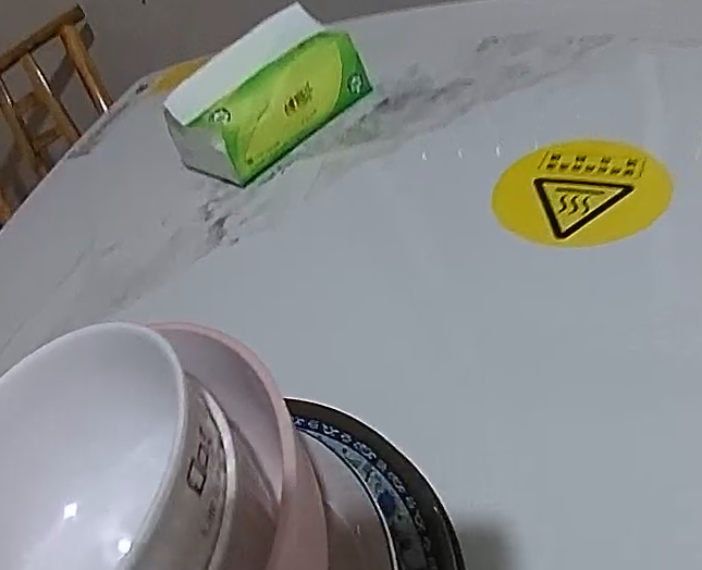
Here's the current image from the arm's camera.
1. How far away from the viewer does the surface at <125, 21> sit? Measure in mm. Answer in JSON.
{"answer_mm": 1393}
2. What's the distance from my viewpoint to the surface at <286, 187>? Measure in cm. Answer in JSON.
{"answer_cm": 46.0}
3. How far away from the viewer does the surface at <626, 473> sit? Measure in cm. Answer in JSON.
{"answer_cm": 22.2}
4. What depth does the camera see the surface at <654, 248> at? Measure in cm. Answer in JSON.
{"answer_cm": 29.8}
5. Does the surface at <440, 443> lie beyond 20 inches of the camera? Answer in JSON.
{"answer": false}
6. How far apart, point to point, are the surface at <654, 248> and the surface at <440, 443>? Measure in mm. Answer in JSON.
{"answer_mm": 142}
